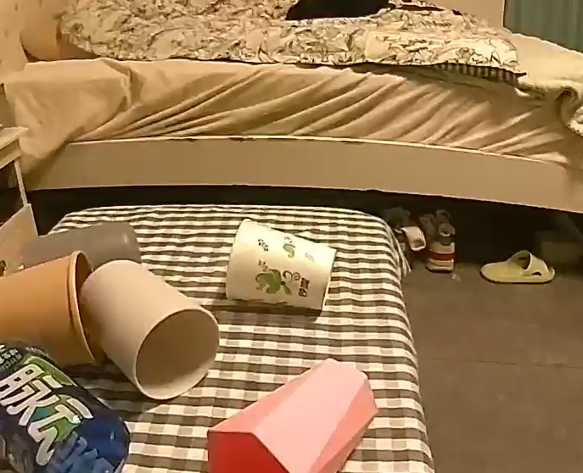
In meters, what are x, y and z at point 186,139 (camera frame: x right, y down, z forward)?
(-0.266, -0.256, 1.320)

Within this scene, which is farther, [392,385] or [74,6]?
[74,6]

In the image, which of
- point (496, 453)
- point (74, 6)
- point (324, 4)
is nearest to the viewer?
point (496, 453)

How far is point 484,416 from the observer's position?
0.968 meters

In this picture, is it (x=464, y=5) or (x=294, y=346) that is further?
(x=464, y=5)

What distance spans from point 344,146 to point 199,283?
900 millimetres

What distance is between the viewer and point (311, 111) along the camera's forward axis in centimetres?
129.3

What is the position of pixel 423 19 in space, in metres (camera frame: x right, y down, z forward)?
(0.451, -0.768, 1.671)

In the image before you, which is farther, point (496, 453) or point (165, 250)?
point (496, 453)

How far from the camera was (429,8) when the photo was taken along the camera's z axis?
1.824m

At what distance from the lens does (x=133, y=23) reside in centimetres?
150.5

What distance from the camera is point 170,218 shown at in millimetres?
590

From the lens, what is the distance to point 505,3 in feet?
7.913

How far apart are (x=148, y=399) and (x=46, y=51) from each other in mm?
1583

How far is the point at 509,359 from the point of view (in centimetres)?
112.5

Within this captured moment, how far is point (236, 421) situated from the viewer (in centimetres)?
25.4

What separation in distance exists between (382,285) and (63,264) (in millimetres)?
275

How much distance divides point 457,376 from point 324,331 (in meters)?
0.782

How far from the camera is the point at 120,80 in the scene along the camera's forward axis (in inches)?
51.63

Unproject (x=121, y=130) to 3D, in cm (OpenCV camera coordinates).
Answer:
(-44.6, -29.8, 133.9)

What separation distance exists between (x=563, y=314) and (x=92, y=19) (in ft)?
5.393

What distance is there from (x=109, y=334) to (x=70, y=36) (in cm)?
148.1

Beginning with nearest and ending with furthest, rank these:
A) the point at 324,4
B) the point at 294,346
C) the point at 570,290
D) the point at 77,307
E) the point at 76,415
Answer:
the point at 76,415 < the point at 77,307 < the point at 294,346 < the point at 570,290 < the point at 324,4
